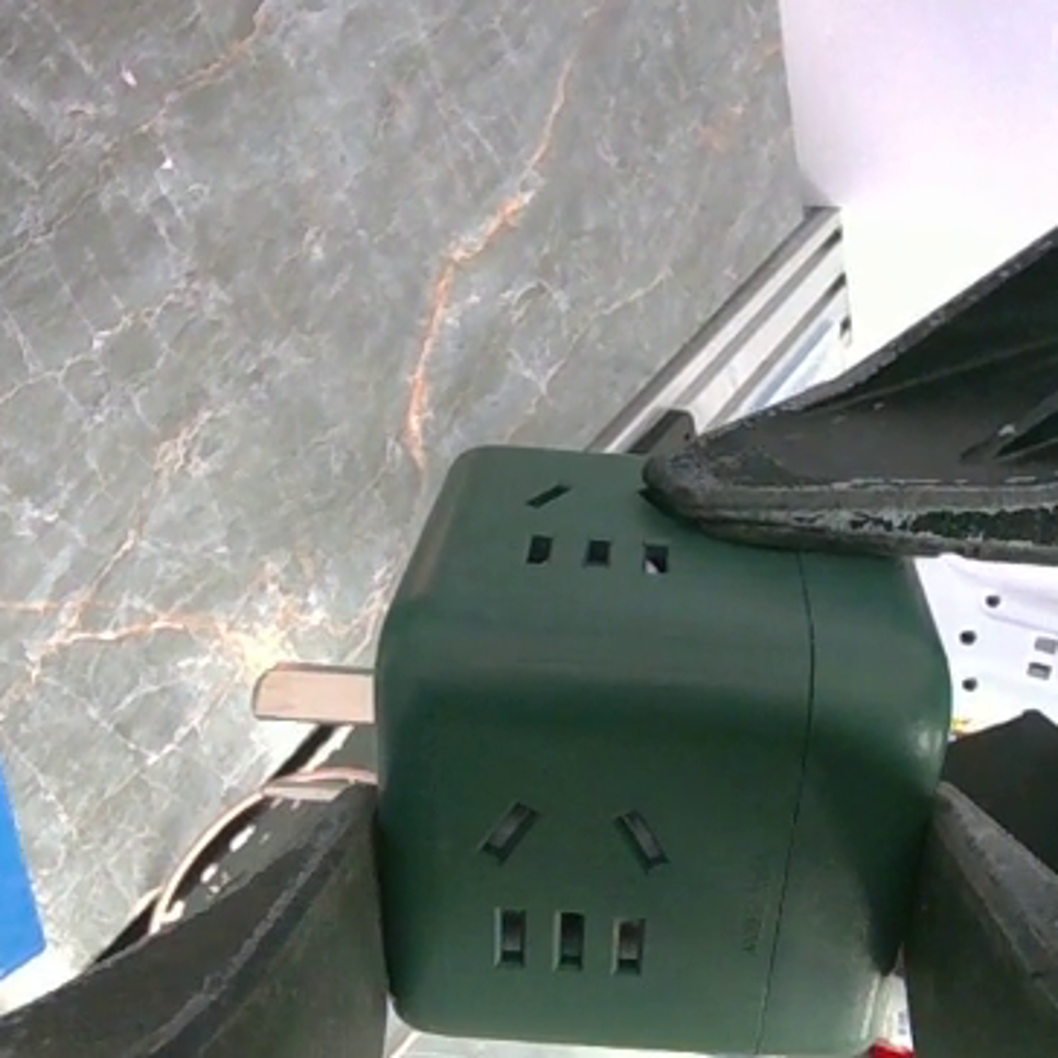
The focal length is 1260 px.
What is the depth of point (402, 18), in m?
0.42
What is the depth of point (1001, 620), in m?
0.48
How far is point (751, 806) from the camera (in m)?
0.12
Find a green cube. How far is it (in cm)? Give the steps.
Location: (661, 690)
Opposite edges: (380, 734), (936, 773)
Size in the image = √((936 - 380)² + (773 - 734)²) = 557 px
Real size ≈ 5.5 cm
Depth = focal length · real size / size in the image = 1260 · 5.5 / 557 = 12.4 cm
